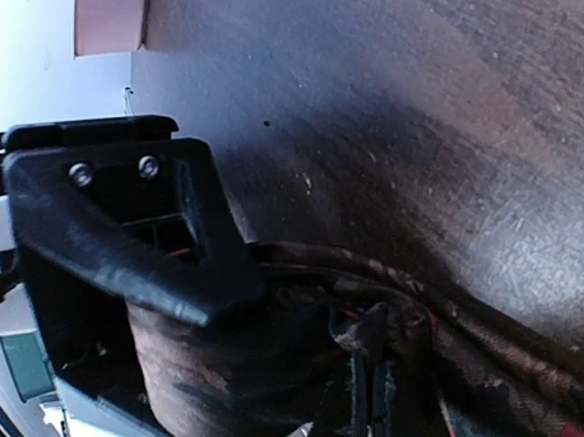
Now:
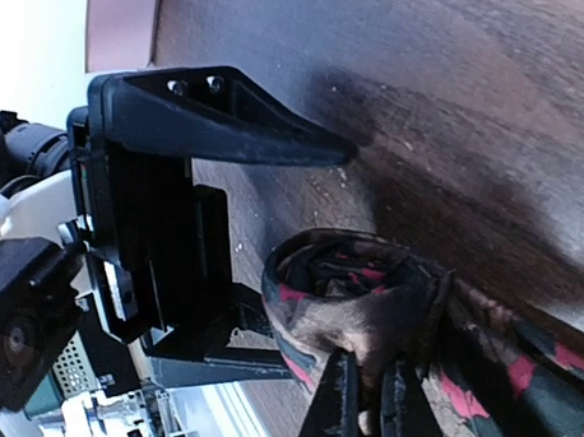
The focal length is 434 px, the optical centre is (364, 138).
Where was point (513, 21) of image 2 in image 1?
[491, 17]
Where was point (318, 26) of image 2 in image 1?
[286, 15]
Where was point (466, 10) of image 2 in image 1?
[437, 3]
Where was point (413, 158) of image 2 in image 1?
[377, 171]
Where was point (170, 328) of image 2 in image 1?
moved
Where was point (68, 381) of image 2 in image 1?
hidden
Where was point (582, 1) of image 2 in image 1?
out of view
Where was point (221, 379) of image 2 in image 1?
moved
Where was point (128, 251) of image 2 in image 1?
moved
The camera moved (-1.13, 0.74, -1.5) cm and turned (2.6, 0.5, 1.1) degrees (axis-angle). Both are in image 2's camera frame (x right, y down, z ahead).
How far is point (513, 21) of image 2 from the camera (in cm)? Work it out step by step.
Match in image 1: (491, 17)
Lens distortion: too large to triangulate
Estimated depth ≈ 9.1 cm
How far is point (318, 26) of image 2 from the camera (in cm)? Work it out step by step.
Match in image 1: (286, 15)
Lens distortion: small
Corrected for the turn = (286, 15) rotated by (-2.6, -0.5, -1.1) degrees = (281, 37)
Parallax in x = 281 - 318 = -37 px
Pixels from centre = 281 - 364 = -83 px
Depth = (focal length * move right - pixels from centre * move ahead) / parallax = (434 * (-1.13) - (-83) * (-1.5)) / (-37) = (-490.42 - 124.5) / (-37) = -614.92 / (-37) = 16.6 cm
